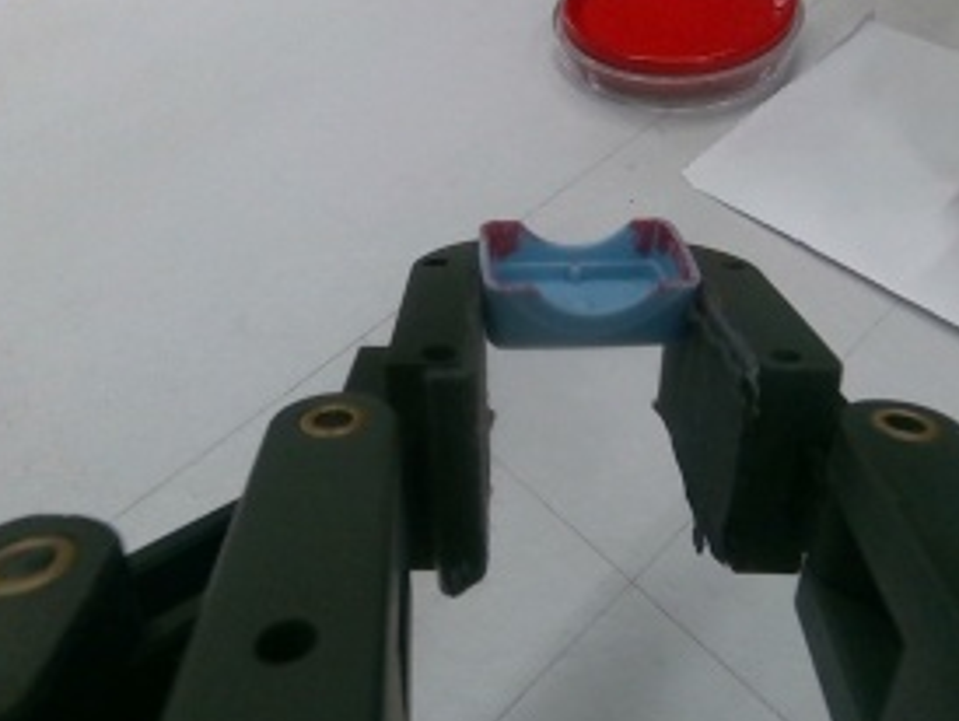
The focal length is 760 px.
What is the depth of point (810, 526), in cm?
8.9
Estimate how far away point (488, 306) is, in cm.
10.6
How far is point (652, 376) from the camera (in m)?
0.175
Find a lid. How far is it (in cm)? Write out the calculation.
Position in the image: (663, 19)
Edges: (561, 19), (796, 19)
Span in pixels = 796 − 561 = 235 px
Physical span ≈ 7.3 cm
Depth = focal length × physical span / span in pixels = 760 × 7.3 / 235 = 23.6 cm
